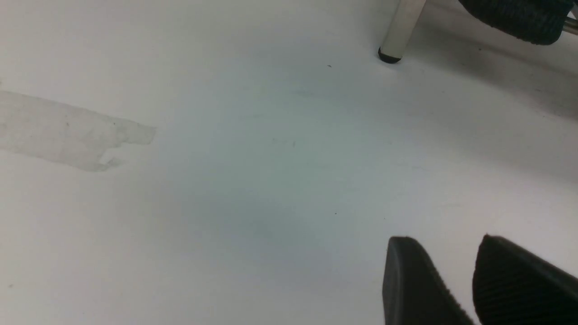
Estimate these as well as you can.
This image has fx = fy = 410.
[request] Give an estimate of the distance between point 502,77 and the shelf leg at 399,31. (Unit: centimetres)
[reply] about 12.5 centimetres
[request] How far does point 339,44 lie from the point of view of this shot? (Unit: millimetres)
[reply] about 380 millimetres
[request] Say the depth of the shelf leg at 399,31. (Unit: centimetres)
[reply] about 35.1 centimetres
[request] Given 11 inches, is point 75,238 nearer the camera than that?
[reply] yes
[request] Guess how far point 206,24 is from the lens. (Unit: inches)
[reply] about 14.1 inches
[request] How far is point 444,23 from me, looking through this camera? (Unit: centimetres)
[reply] about 44.6 centimetres
